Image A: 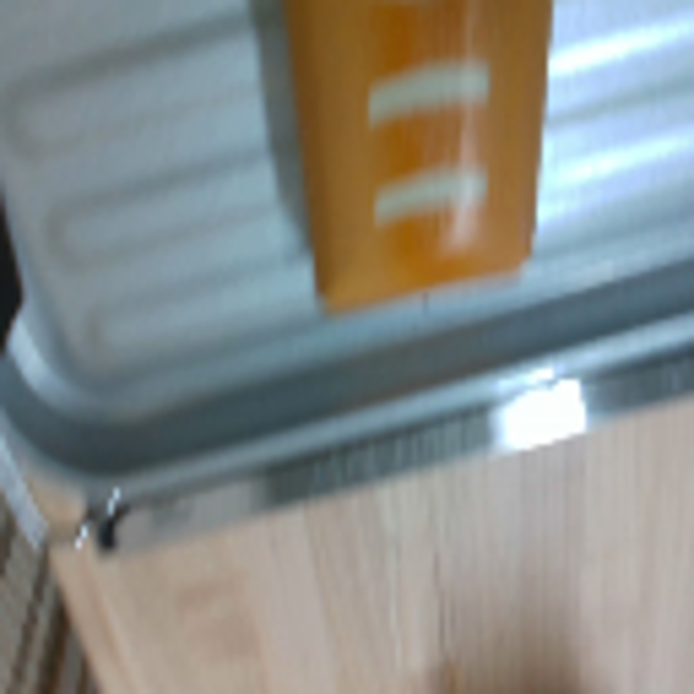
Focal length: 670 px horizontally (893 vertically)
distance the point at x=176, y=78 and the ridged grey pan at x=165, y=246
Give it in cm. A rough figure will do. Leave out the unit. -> 3
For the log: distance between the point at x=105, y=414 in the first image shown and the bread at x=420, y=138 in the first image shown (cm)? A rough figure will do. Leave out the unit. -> 10
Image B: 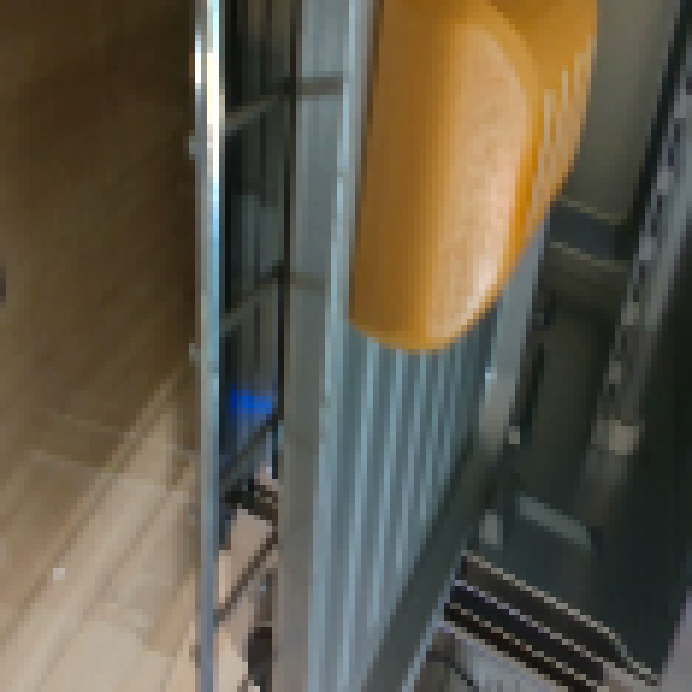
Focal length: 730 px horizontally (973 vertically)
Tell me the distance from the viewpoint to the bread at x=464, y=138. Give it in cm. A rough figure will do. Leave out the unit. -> 14
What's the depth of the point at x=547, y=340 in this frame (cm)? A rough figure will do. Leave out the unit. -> 42
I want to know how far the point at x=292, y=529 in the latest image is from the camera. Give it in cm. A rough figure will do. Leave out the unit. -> 15
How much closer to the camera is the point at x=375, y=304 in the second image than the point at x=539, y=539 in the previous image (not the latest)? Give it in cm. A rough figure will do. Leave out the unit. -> 17
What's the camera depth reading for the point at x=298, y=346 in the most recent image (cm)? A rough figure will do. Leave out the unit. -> 14
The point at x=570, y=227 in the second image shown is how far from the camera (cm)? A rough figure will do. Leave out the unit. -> 46
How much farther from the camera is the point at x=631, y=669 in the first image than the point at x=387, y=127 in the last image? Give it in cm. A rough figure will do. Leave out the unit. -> 23
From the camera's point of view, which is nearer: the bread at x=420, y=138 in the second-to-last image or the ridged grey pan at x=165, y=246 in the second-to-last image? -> bread
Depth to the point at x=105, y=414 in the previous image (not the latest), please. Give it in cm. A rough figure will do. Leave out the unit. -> 18
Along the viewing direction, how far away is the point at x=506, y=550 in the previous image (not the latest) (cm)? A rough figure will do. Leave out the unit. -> 32
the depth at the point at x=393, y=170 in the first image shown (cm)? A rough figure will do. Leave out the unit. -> 13
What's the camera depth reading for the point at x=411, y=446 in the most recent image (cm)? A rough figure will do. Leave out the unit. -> 24
